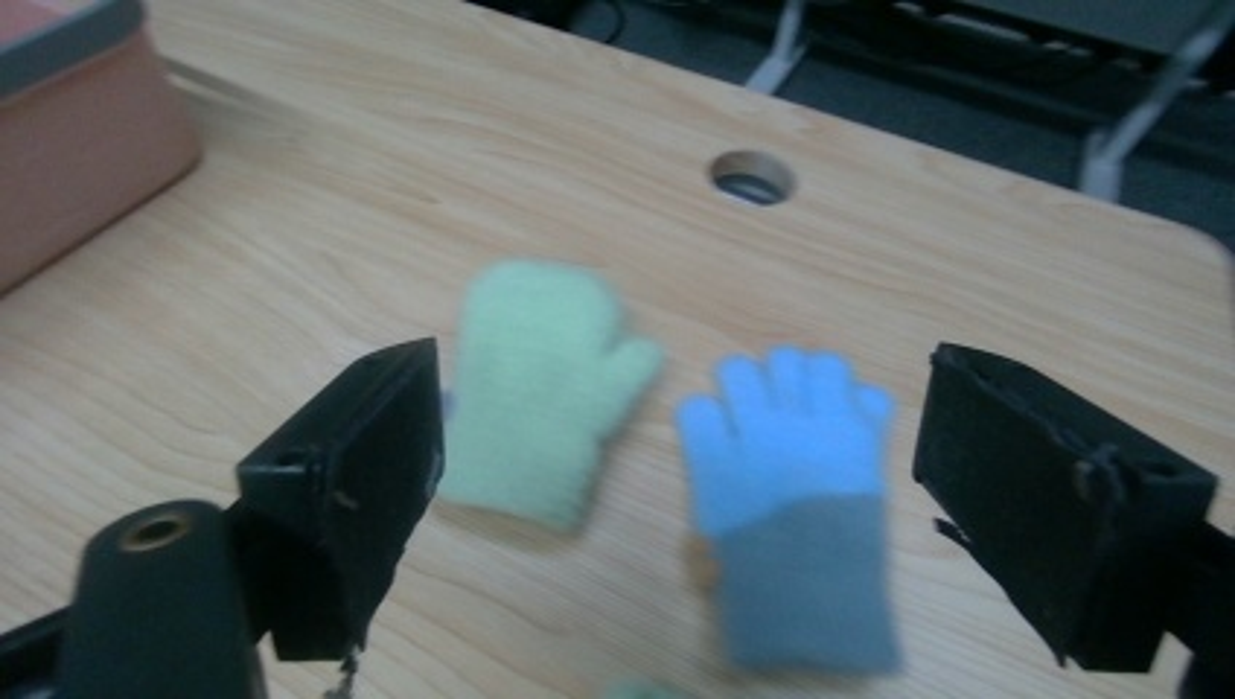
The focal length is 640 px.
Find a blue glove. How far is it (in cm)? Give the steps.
Position in the image: (793, 493)
Endpoints: (690, 517), (885, 508)
Span in the image = sqrt((885 - 690)**2 + (517 - 508)**2) = 195 px
Physical span ~ 7.1 cm
Depth = focal length * physical span / span in the image = 640 * 7.1 / 195 = 23.3 cm
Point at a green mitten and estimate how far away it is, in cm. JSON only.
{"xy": [540, 388], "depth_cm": 24.3}
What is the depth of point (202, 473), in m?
0.236
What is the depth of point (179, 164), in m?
0.327
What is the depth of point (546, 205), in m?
0.336
